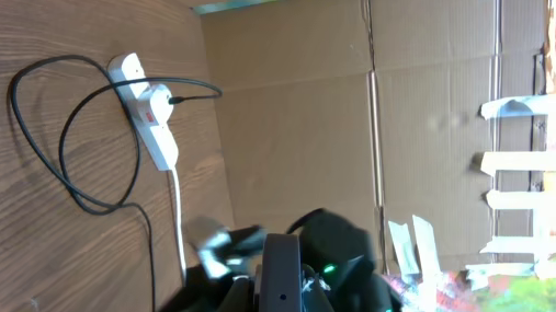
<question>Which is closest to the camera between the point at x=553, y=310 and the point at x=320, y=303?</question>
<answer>The point at x=320, y=303</answer>
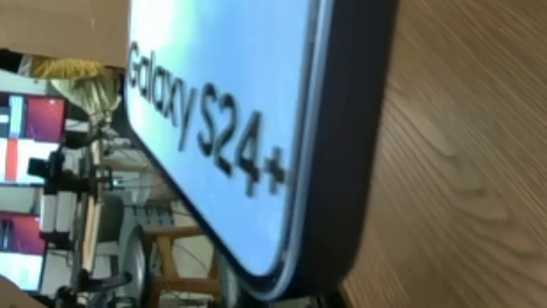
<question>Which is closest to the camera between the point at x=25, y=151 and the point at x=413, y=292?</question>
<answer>The point at x=413, y=292</answer>
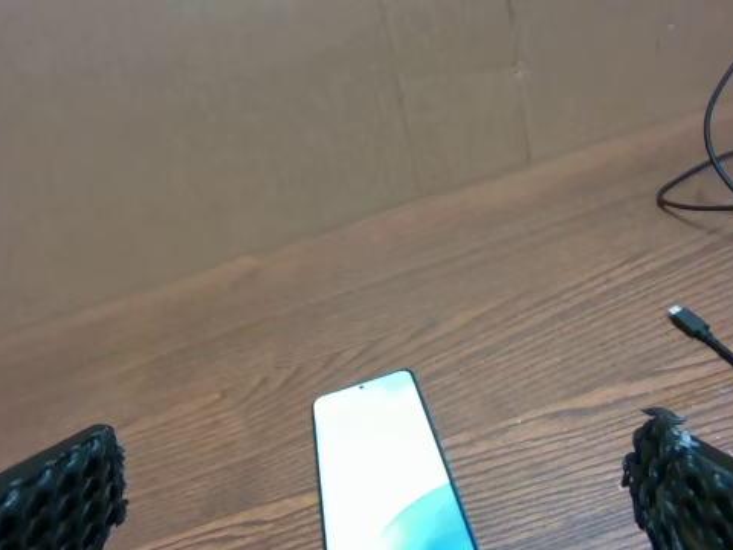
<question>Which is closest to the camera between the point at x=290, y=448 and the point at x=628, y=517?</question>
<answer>The point at x=628, y=517</answer>
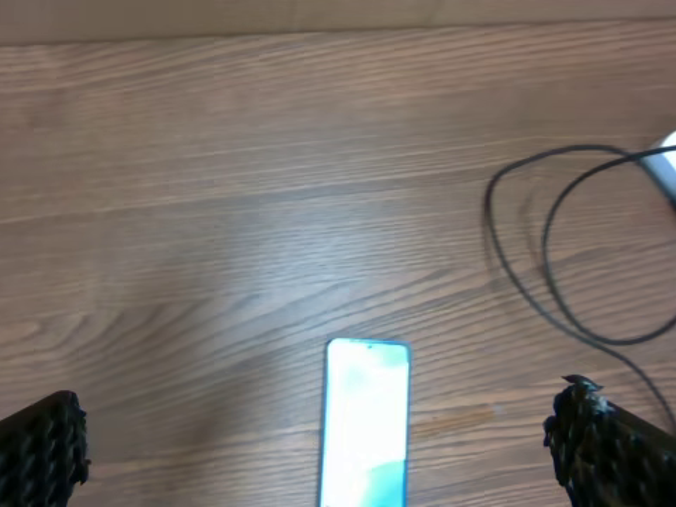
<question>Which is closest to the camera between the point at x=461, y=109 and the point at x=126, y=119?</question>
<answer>The point at x=126, y=119</answer>
